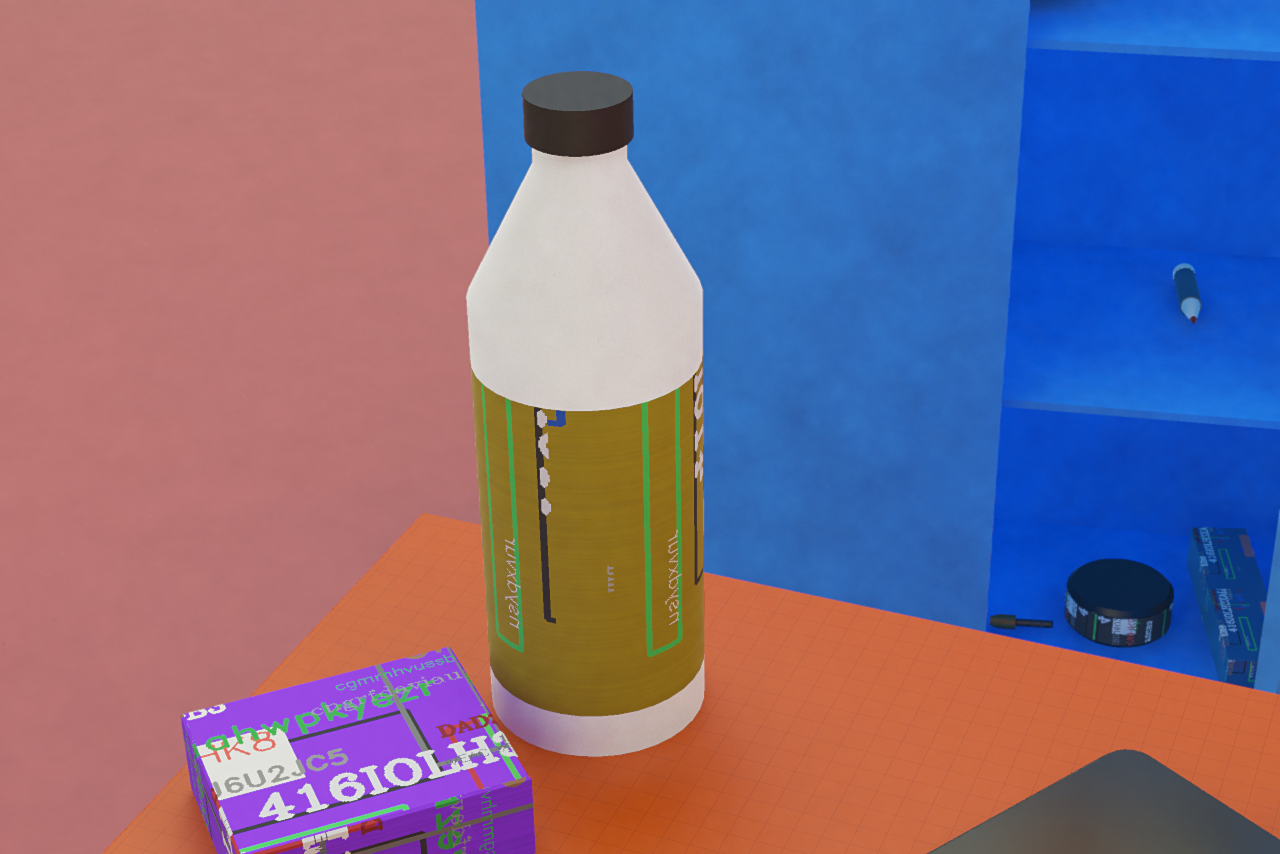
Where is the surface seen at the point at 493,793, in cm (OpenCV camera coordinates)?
(-4.1, 10.1, 61.6)

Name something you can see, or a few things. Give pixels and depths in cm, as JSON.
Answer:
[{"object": "box", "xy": [362, 767], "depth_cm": 62.4}]

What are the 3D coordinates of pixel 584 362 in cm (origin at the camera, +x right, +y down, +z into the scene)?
(-1.5, -1.8, 60.5)

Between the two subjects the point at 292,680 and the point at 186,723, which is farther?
the point at 292,680

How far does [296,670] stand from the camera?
713mm

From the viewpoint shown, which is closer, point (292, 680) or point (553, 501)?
point (553, 501)

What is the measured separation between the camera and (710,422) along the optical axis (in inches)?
63.92

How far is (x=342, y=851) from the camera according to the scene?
1.982 feet

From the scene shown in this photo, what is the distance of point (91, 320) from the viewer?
233.0 cm

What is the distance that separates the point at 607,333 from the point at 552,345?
0.015 meters

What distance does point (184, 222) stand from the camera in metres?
2.543

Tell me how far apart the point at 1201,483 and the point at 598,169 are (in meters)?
1.382

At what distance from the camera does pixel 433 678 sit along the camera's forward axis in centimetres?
66.0

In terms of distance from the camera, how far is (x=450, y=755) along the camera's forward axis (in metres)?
0.628

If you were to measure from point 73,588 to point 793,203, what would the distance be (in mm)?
748

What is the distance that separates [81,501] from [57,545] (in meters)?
0.074

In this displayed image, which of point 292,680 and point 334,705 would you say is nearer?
point 334,705

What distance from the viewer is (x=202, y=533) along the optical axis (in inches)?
77.22
